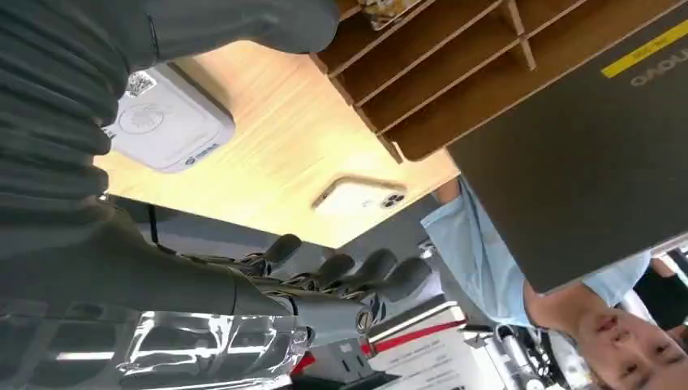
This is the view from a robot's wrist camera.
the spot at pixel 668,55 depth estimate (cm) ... 26.6
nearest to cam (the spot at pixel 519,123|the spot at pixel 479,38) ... spot at pixel 479,38
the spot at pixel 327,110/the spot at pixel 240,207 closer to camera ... spot at pixel 327,110
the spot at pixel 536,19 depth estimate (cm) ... 19.4
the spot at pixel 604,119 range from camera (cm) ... 27.1
